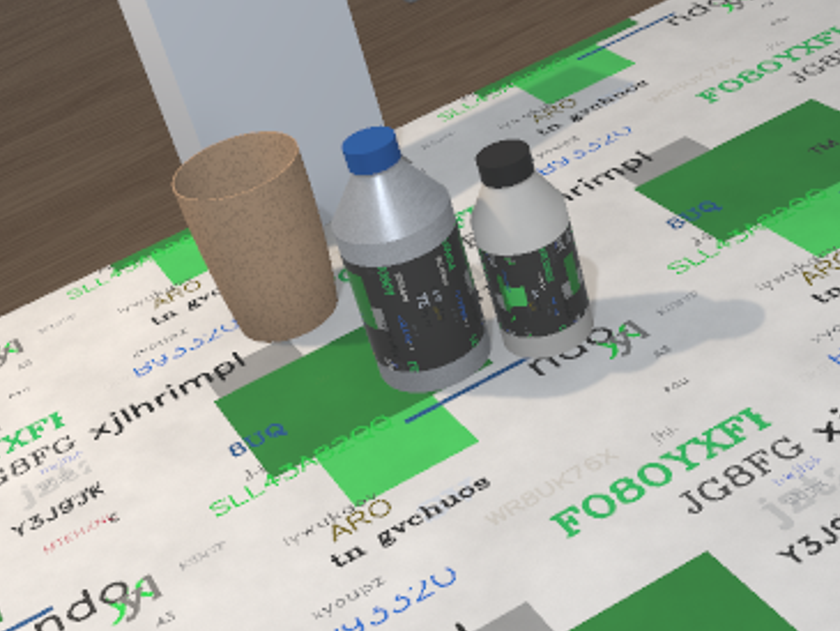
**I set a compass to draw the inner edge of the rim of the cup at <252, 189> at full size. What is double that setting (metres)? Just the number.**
0.08

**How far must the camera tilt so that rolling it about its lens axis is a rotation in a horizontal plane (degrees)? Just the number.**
58

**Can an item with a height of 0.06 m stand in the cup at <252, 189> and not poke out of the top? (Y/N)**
Y.

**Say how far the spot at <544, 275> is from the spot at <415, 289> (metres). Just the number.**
0.07

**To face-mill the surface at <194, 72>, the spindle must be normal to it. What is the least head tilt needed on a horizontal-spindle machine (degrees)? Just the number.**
0

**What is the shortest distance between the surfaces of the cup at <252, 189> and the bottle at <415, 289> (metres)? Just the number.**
0.05

